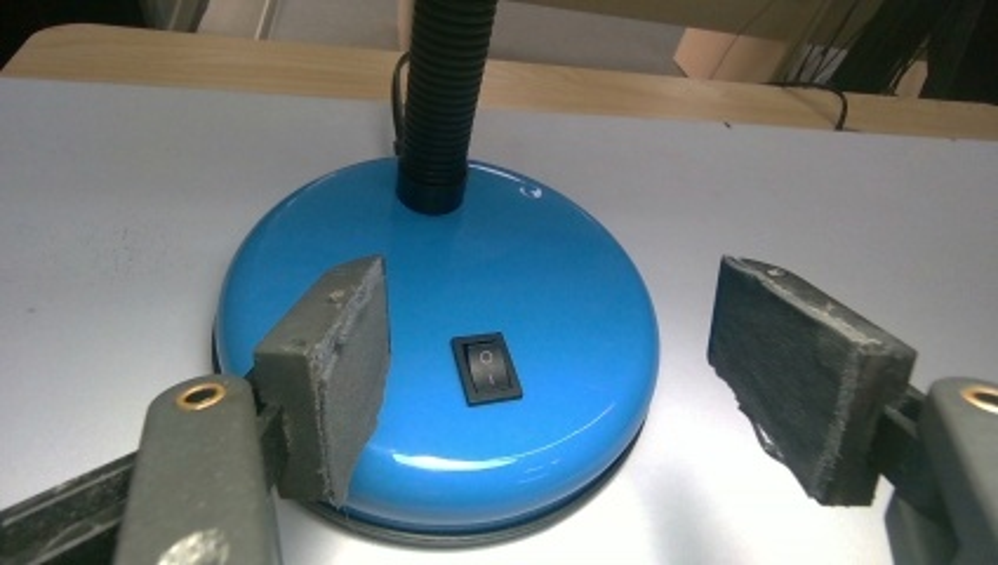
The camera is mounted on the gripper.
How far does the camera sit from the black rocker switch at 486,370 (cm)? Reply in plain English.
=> The camera is separated from the black rocker switch at 486,370 by 13.8 cm.
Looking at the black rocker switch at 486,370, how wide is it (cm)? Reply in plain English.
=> A grasp on the black rocker switch at 486,370 requires a jaw opening of about 1.4 cm.
